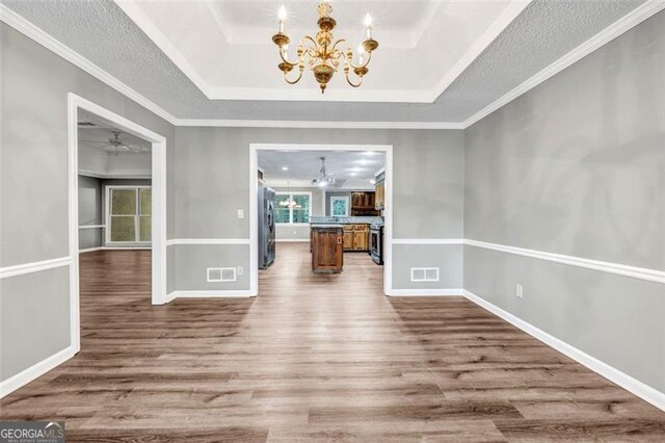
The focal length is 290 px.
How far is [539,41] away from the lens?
2.25m

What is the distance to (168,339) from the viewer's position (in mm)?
2779

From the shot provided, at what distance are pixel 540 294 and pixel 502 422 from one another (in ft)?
5.24

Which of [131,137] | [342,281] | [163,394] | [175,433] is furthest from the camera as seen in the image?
[131,137]

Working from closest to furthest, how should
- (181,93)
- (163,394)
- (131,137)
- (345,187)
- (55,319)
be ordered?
(163,394)
(55,319)
(181,93)
(131,137)
(345,187)

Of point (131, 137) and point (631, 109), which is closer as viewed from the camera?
point (631, 109)

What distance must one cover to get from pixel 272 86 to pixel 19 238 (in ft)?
8.59

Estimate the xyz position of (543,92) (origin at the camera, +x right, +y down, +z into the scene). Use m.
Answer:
(2.03, -1.24, 2.75)

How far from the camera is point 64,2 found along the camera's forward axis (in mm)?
1861

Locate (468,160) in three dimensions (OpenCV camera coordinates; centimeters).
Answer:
(197, -88, 415)

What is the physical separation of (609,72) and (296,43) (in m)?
2.68

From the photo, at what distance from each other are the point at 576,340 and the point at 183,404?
3063 mm

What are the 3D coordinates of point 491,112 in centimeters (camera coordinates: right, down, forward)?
(199, -135, 356)

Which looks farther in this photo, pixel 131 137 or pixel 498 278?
pixel 131 137

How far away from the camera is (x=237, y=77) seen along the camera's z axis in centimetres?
327

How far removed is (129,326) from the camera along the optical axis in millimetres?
3113

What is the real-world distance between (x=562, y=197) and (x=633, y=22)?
4.22 ft

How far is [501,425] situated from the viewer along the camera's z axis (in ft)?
5.43

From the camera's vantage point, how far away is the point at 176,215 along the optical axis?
13.6 ft

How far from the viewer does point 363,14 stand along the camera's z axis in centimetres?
273

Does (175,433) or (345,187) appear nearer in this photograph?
(175,433)

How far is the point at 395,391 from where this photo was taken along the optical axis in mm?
1966

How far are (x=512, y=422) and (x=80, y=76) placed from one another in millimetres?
4166
